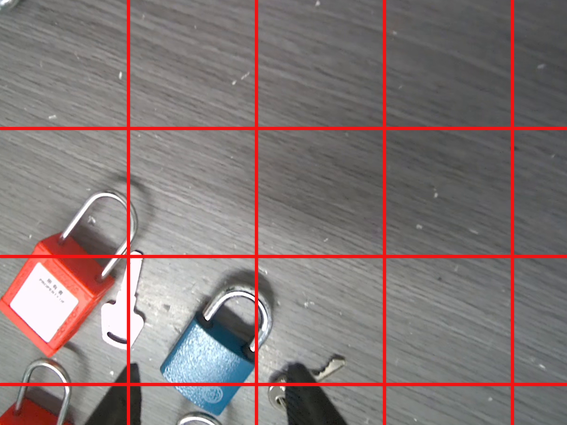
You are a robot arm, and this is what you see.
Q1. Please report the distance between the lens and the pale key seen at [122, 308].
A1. About 15.8 cm from the camera.

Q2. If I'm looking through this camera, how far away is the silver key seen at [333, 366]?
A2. It's roughly 16.6 cm from the lens.

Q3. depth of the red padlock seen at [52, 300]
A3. The camera is 13.7 cm from the red padlock seen at [52, 300].

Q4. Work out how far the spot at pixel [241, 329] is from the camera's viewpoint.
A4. The spot at pixel [241, 329] sits about 16.3 cm away.

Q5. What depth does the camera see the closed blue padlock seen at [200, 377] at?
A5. Estimated at 15.2 cm.

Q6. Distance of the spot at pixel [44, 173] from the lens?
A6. 14.5 cm, roughly.

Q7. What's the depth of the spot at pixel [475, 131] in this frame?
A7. The spot at pixel [475, 131] sits about 14.9 cm away.

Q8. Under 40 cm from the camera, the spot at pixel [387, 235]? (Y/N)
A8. Y

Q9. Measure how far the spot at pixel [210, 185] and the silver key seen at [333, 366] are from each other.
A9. Just about 10.3 cm.

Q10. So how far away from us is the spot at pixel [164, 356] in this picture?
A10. The spot at pixel [164, 356] sits about 16.5 cm away.

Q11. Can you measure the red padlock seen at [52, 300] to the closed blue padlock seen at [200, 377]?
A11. 8.2 cm

